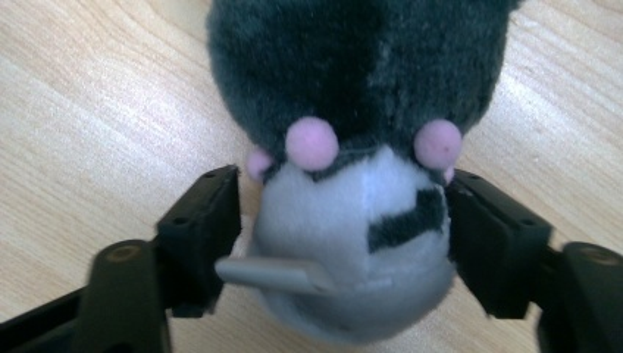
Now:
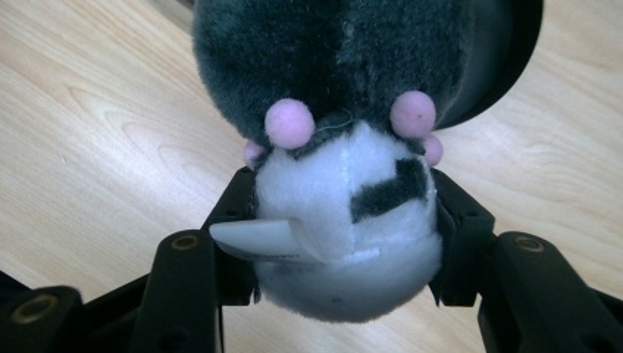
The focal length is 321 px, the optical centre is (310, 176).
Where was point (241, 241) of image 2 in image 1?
moved
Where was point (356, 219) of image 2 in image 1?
moved
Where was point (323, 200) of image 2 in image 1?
moved
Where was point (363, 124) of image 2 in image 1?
moved
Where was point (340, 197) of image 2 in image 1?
moved
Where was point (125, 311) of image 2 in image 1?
on the gripper
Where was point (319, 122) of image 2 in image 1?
moved
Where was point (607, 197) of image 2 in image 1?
out of view
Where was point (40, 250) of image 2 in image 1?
out of view
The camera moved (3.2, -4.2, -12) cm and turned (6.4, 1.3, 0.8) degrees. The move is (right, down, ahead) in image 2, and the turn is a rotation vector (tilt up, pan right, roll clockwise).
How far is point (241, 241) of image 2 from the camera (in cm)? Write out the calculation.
Match in image 1: it moved, so can't triangulate
Estimated depth ≈ 6.7 cm
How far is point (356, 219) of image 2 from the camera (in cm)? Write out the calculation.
Match in image 1: it moved, so can't triangulate
Estimated depth ≈ 6.2 cm
